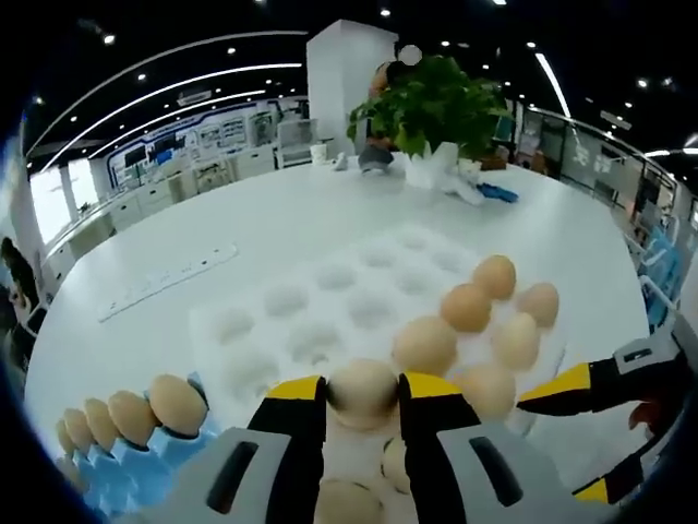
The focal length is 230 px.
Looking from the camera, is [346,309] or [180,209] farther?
[180,209]

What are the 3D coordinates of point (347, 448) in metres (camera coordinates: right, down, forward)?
(-0.005, 0.096, 0.096)

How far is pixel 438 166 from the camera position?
497 millimetres

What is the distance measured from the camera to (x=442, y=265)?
0.745 ft

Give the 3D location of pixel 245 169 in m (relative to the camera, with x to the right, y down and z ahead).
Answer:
(-1.216, -1.069, 2.166)

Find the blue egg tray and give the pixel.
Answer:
[120, 467]

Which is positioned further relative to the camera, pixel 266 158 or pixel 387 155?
pixel 266 158

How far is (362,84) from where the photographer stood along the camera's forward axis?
8.006ft

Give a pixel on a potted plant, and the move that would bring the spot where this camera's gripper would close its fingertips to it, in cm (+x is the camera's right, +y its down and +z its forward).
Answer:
(431, 109), offset (14.4, -35.1, 22.6)

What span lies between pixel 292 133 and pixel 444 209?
2550 mm

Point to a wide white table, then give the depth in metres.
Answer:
(273, 218), 0.429 metres

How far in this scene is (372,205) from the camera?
459 mm

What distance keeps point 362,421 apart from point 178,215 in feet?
2.441

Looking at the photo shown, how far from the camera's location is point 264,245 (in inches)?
13.55

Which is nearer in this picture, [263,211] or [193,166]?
[263,211]

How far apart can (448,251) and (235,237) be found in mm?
350

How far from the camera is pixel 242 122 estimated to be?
4.938m

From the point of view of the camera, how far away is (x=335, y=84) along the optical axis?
7.944 feet

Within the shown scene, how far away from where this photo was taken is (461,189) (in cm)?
47.5

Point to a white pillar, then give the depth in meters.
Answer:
[338, 75], 2.307 meters

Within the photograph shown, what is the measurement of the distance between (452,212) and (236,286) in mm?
402

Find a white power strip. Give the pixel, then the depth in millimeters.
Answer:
(169, 278), 277 millimeters

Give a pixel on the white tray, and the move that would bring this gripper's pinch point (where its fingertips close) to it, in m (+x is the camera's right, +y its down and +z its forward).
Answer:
(207, 328), offset (-0.125, 0.001, 0.040)
